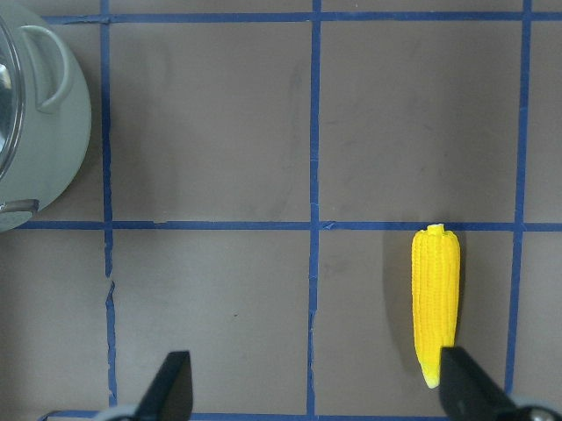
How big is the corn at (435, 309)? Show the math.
Actual size ~ 18.5 cm
Edge pixels: (435, 224), (435, 386)
Size in pixels = 386 - 224 = 162 px
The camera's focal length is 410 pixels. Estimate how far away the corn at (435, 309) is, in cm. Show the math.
Depth = focal length * actual size / size in pixels = 410 * 18.5 / 162 = 46.8 cm
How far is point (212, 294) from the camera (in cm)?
48.9
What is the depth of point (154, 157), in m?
0.475
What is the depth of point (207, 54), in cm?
46.3
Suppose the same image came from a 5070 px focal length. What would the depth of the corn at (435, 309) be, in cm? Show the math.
Depth = focal length * actual size / size in pixels = 5070 * 18.5 / 162 = 579.0 cm
